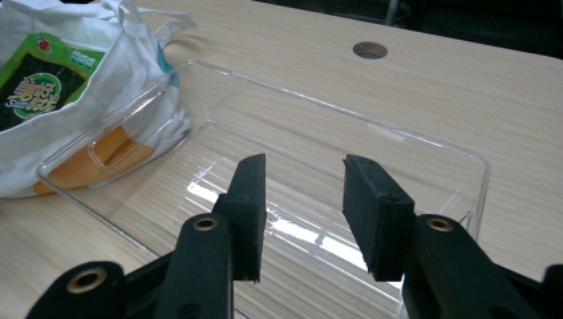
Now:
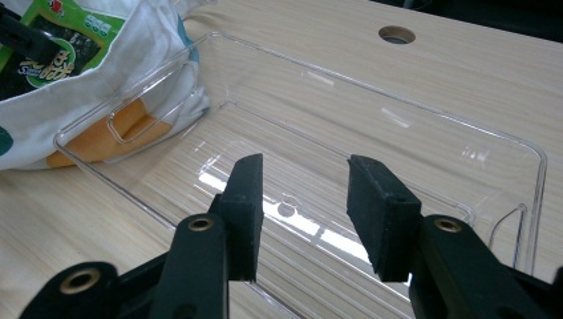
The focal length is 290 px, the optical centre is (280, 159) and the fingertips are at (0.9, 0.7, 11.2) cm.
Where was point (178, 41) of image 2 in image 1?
[157, 70]
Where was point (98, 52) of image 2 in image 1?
[82, 84]
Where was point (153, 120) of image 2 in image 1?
[135, 144]
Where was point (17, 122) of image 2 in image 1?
[4, 155]
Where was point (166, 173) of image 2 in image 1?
[150, 195]
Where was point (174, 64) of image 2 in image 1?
[154, 91]
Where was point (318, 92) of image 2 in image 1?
[294, 109]
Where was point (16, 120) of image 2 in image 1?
[3, 153]
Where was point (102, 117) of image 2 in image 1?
[84, 146]
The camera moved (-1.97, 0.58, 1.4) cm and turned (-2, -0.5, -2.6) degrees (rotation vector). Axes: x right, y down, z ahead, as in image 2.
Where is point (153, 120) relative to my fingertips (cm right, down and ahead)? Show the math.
Match in image 1: (135, 144)
Lens distortion: small
Corrected for the turn = (135, 144) rotated by (2, 0.5, 2.6) degrees = (139, 127)
Shift in x = 139 - 153 = -14 px
Pixels from centre = 139 - 280 = -141 px
Depth = (focal length * move right - pixels from centre * move ahead) / shift = (290 * (-1.97) - (-141) * 1.4) / (-14) = (-571.3 - (-197.4)) / (-14) = -373.9 / (-14) = 26.7 cm
Right of the camera = (x - centre x) * depth / focal length = (153 - 280) * 26.7 / 290 = -11.7 cm
Down from the camera = (y - centre y) * depth / focal length = (120 - 159) * 26.7 / 290 = -3.6 cm
From the fingertips = (right, down, depth) - fingertips = (-11.7, -3.6, 26.7) - (0.9, 0.7, 11.2) = (-12.6, -4.3, 15.5) cm
Between the fingers? no
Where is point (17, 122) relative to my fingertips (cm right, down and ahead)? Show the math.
Match in image 1: (4, 155)
Lens distortion: small
Corrected for the turn = (4, 155) rotated by (2, 0.5, 2.6) degrees = (9, 133)
Shift in y = 133 - 122 = 11 px
Pixels from centre = 133 - 159 = -26 px
Depth = (focal length * move down - pixels from centre * move ahead) / shift = (290 * 0.58 - (-26) * 1.4) / 11 = (168.2 - (-36.4)) / 11 = 204.6 / 11 = 18.6 cm
Right of the camera: about -17.1 cm
Down from the camera: about -2.3 cm
From the fingertips = (right, down, depth) - fingertips = (-17.1, -2.3, 18.6) - (0.9, 0.7, 11.2) = (-18.0, -3.0, 7.4) cm
Between the fingers? no
